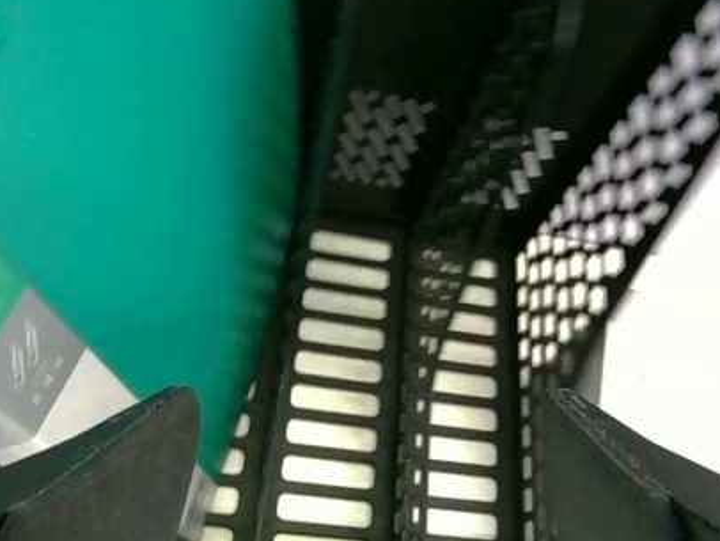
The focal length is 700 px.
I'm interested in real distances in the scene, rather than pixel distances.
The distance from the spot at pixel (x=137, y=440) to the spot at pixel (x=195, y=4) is 190 millimetres.
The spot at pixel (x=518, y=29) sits 314 millimetres from the camera.
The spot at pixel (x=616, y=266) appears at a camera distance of 356 millimetres.
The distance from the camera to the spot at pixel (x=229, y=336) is 377 millimetres.
